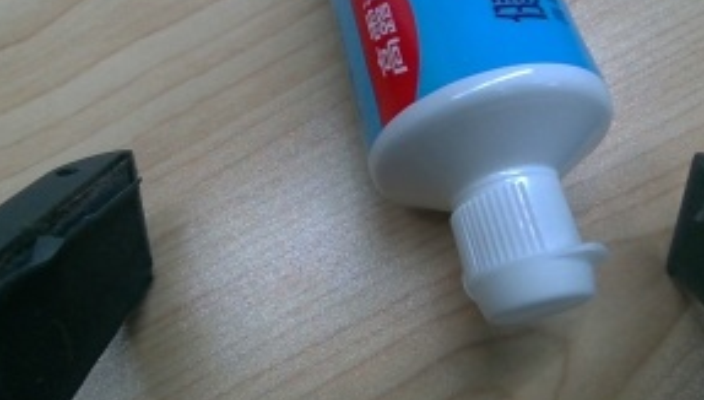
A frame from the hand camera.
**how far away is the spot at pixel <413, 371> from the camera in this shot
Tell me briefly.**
0.090m from the camera.

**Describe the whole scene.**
A blue tube with a red patch, some printed characters and a white shoulder and cap lies on a pale wood-grain surface. Its cap points toward the bottom of the photo. Dark gripper fingers come into view at the left and right edges.

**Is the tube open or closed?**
The tube is closed.

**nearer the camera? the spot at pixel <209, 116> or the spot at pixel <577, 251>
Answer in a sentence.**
Pretty sure it's the spot at pixel <577, 251>.

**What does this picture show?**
It shows a blue and white tube with a red patch lying on a light wood-grain surface between two dark gripper fingers.

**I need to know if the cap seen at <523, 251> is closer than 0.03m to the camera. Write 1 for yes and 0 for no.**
0

